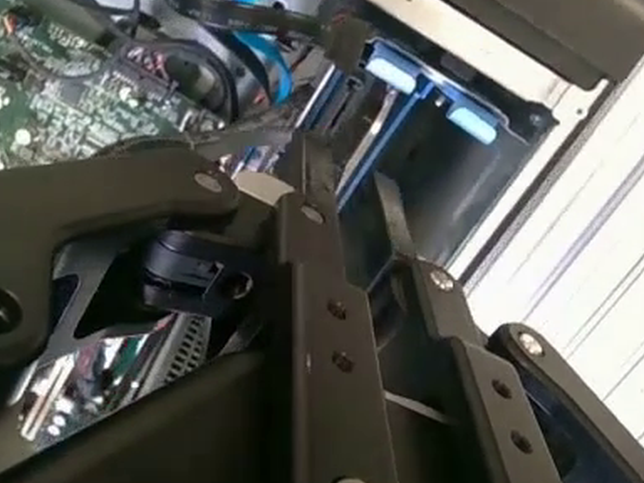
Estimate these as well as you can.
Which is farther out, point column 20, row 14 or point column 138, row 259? point column 20, row 14
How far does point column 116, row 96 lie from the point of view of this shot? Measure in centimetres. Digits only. 35.4
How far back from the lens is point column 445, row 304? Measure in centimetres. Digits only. 12.1
